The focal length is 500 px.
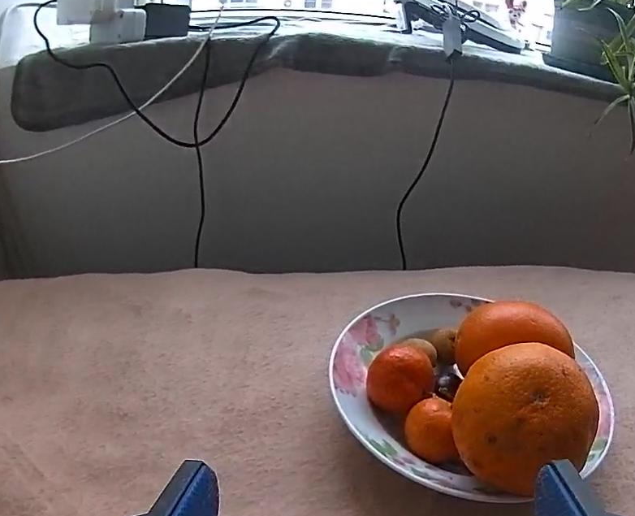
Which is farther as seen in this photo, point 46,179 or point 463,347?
point 46,179

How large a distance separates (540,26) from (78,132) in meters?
1.142

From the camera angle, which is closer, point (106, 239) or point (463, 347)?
point (463, 347)

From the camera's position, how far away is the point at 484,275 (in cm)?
45.0

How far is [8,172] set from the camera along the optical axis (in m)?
0.509

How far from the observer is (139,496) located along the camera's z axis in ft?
0.762

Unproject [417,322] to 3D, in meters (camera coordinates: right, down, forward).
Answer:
(0.070, 0.045, 0.343)

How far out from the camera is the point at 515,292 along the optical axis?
1.401 feet

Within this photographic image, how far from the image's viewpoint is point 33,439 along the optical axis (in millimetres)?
259

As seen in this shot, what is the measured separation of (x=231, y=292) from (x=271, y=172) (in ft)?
0.591

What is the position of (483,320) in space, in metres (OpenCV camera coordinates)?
(0.098, 0.036, 0.283)

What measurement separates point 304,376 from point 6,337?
0.245 meters

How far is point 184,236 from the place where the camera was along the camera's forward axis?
559 mm

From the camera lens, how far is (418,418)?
0.819 ft

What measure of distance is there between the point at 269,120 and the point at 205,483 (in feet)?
1.488

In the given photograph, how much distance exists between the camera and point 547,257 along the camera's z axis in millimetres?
630

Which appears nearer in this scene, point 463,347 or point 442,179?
point 463,347

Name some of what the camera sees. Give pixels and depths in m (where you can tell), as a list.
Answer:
- pink towel [144,404]: 0.292 m
- kiwi [442,344]
- flowered bowl [348,355]: 0.300 m
